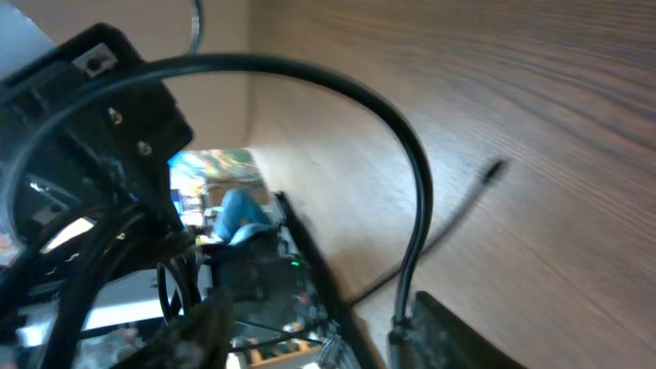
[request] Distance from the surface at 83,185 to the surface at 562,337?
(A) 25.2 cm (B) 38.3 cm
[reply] (A)
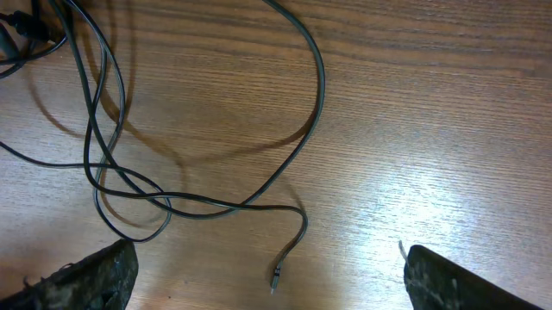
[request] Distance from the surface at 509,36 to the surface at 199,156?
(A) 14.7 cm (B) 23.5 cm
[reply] (B)
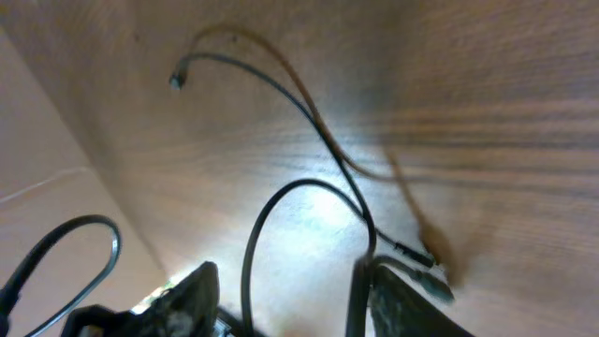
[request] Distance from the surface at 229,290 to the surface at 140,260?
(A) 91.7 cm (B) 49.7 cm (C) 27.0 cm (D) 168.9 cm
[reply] (B)
